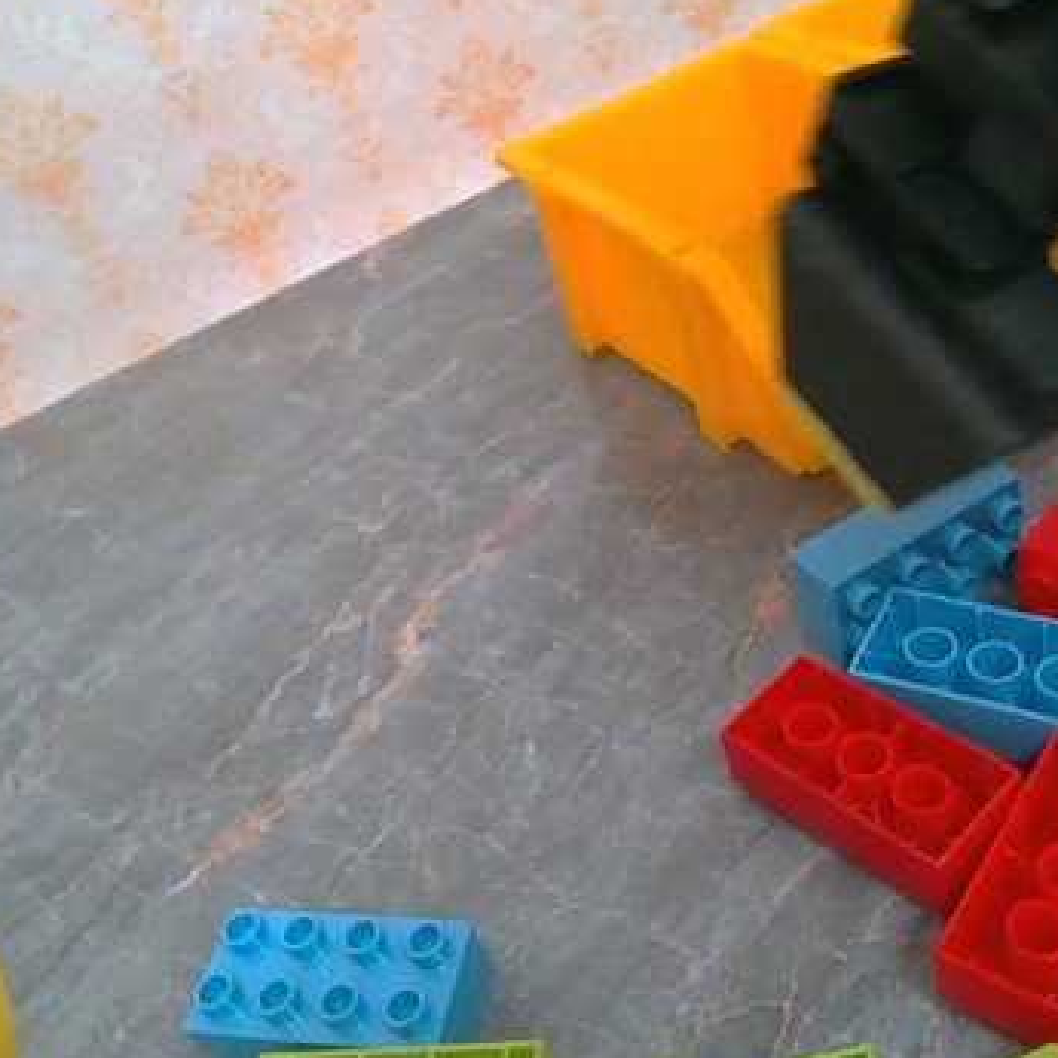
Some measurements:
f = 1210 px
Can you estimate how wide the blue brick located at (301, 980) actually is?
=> ~3.1 centimeters.
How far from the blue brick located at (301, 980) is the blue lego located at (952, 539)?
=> ~19.7 centimeters.
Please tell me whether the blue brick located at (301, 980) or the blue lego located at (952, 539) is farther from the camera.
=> The blue lego.
